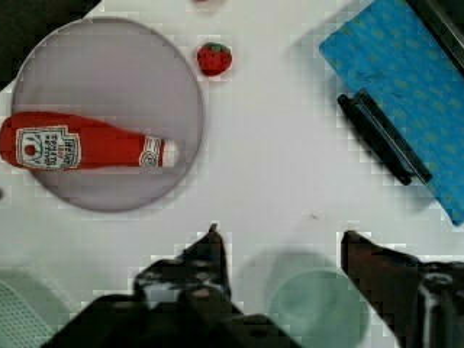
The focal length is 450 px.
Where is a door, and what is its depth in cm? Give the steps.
Pixel: (425, 109)
Edges: (372, 148), (462, 74)
Span in pixels = √((462 − 372)² + (148 − 74)²) = 117 px
Physical span ≈ 13.9 cm
Distance from the camera = focal length × physical span ÷ span in pixels = 450 × 13.9 ÷ 117 = 53.5 cm
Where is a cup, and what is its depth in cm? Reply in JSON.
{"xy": [318, 308], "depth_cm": 56.8}
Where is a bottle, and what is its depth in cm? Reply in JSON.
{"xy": [80, 150], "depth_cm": 53.4}
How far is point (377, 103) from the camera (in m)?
0.550
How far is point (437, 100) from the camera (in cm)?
55.1
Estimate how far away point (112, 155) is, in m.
0.539
